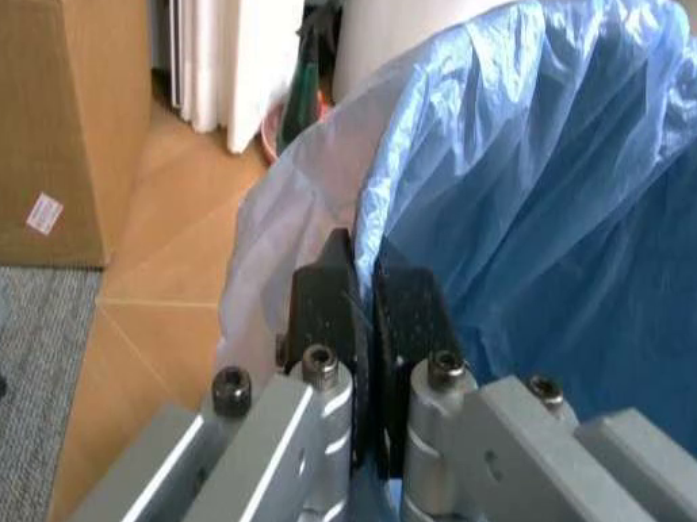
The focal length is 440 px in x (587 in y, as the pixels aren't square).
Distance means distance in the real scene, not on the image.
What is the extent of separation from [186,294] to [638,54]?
0.582 metres

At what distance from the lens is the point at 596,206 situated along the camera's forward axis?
0.676 feet

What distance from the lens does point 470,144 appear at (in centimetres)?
16.0

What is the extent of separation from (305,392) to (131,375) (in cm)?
54.6

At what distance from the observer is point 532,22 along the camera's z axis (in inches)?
6.29

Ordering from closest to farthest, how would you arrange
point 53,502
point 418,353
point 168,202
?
point 418,353, point 53,502, point 168,202

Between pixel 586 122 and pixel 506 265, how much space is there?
0.066 meters

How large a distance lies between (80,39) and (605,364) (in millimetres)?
539

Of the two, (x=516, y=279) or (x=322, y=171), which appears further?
(x=516, y=279)

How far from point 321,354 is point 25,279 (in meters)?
0.657

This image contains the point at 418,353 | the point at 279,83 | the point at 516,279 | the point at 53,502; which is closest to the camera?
the point at 418,353

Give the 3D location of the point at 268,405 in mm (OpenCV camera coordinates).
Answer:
(-14, 18, 74)

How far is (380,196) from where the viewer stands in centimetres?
11.3

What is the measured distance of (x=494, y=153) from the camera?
0.596 ft

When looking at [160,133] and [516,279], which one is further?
[160,133]

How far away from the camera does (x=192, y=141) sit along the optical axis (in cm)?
82.2

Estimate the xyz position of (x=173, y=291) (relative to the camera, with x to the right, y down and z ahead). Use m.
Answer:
(-0.256, 0.033, 0.625)

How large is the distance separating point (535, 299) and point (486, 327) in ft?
0.092

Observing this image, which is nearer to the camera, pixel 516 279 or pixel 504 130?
pixel 504 130

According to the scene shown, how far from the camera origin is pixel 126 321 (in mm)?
581

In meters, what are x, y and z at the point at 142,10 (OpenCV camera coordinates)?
(-0.341, -0.312, 0.698)

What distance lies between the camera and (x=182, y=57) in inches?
30.88

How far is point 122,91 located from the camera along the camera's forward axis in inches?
24.53
